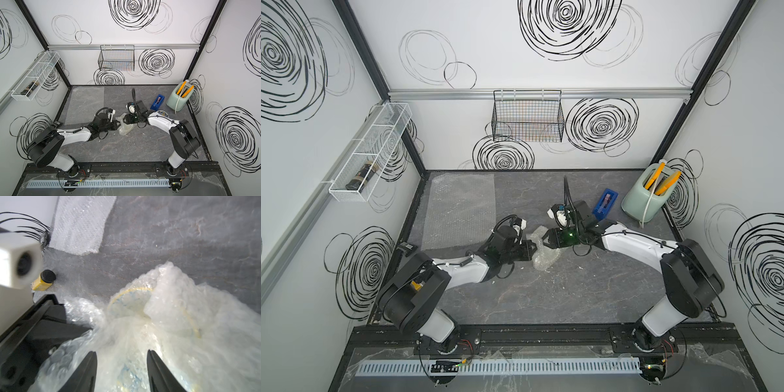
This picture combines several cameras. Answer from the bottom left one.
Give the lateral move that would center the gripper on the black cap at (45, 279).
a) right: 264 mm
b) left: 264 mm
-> b
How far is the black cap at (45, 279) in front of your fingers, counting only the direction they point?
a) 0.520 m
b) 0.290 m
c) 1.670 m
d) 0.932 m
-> b
